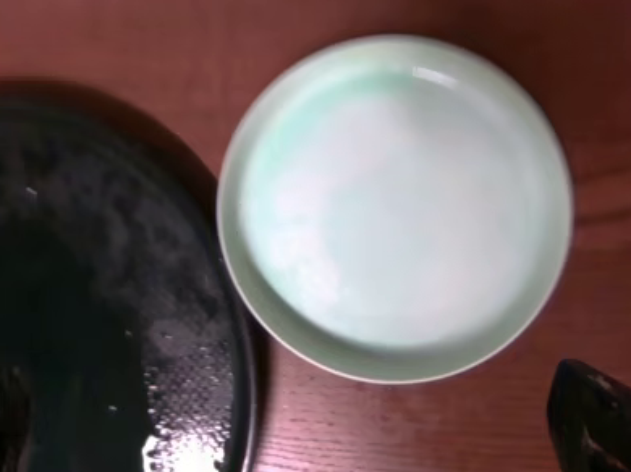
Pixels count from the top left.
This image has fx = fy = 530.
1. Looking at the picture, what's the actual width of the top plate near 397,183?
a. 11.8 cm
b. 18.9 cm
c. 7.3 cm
b
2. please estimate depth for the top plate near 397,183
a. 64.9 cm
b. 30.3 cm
b
